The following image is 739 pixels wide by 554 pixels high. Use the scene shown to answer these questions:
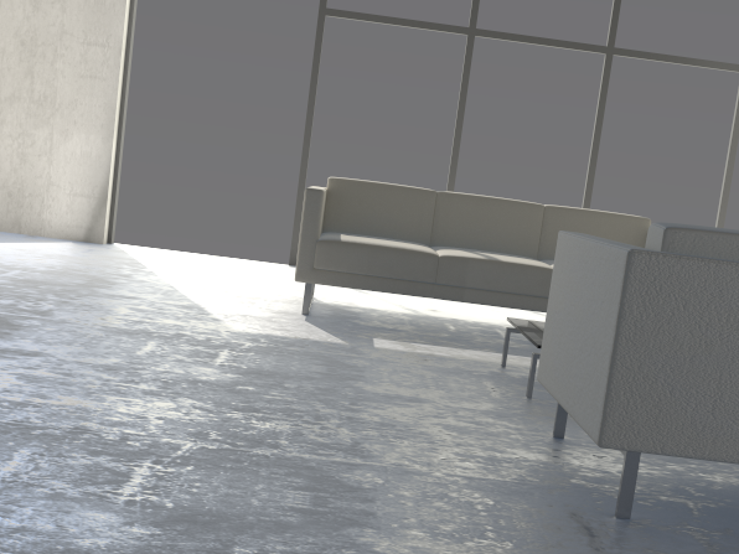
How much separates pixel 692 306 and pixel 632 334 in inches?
5.5

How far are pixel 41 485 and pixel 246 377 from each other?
1.37m

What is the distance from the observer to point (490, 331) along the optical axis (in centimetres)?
543

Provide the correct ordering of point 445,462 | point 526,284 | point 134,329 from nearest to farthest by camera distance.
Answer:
point 445,462, point 134,329, point 526,284

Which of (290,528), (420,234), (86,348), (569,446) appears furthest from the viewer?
(420,234)

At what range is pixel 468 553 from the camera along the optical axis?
204 centimetres

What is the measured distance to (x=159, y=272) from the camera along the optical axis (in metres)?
6.22

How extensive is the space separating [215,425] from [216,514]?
72cm

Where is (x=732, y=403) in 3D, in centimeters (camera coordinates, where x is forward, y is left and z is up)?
(237, -79, -28)

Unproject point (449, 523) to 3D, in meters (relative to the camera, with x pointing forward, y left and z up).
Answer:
(2.21, -0.16, -0.50)

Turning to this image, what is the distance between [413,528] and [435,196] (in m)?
3.69

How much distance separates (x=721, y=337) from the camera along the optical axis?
7.73 ft

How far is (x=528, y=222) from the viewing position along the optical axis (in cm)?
573

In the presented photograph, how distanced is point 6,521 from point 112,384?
1218 mm

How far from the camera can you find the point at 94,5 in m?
7.34

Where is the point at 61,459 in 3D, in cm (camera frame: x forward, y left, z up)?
(233, 65, -39)

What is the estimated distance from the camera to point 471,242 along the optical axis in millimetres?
5734

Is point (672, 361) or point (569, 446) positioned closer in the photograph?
point (672, 361)

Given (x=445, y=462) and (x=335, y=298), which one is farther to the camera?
(x=335, y=298)

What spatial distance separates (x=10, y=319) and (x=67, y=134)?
3.64 m

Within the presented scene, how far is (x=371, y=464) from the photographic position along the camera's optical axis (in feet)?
8.55

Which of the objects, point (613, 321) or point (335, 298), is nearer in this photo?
point (613, 321)

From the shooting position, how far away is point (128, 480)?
2.24 meters
